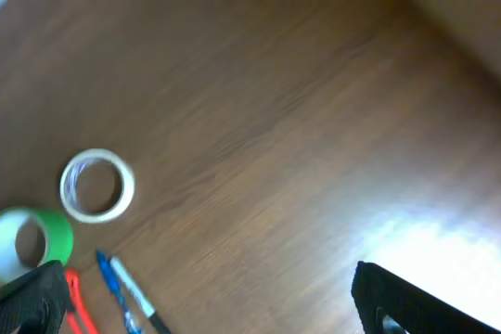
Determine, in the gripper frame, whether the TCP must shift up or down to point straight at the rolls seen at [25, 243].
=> Down
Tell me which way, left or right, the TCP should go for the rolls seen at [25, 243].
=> Left
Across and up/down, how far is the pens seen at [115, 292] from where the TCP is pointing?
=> 12.6cm to the left, 23.6cm down
